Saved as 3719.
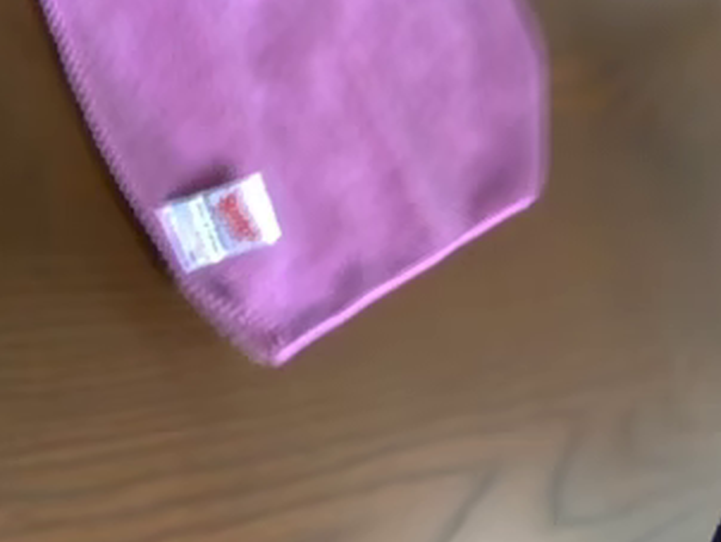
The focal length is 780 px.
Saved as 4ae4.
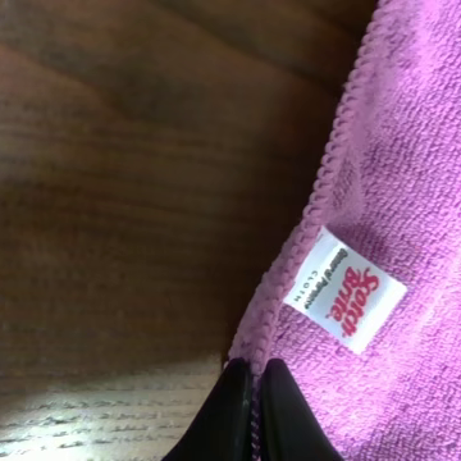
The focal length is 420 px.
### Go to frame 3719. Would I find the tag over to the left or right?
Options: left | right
left

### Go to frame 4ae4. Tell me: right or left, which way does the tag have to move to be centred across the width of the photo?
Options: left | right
left

